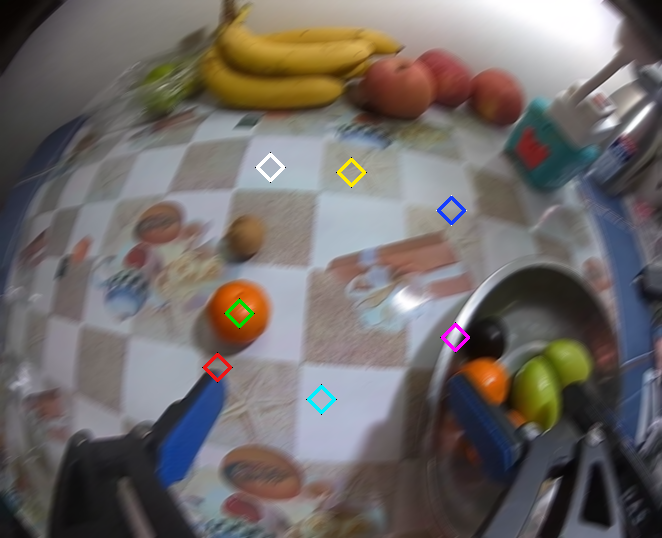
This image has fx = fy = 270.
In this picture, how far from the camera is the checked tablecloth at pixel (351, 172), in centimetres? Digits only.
20.7

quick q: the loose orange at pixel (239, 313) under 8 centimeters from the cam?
No.

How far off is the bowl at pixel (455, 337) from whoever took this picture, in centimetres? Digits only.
13.0

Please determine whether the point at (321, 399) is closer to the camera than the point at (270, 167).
Yes.

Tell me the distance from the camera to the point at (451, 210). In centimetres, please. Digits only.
19.9

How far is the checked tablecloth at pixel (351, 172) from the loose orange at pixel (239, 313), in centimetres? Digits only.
14.1

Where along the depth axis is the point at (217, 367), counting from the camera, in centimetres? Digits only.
14.9

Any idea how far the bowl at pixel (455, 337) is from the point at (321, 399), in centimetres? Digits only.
8.6

